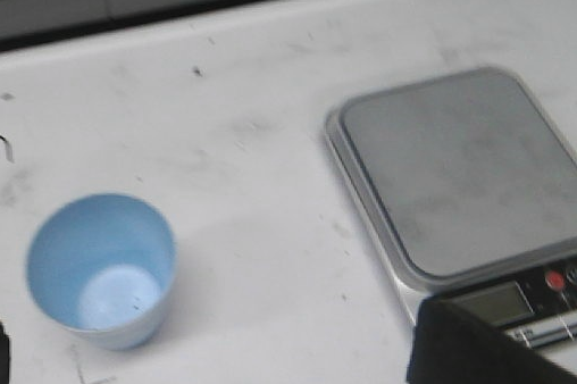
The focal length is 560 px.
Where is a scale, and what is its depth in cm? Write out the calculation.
Pixel: (466, 176)
Edges: (418, 80), (544, 343)
Size in pixels = √((544 - 418)² + (343 - 80)²) = 292 px
Actual size ≈ 18.7 cm
Distance from the camera = focal length × actual size / size in pixels = 560 × 18.7 / 292 = 35.9 cm
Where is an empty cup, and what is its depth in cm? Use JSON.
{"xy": [103, 269], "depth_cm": 35.7}
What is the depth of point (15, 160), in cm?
39.9
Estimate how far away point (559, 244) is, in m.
0.341
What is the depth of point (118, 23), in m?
0.460
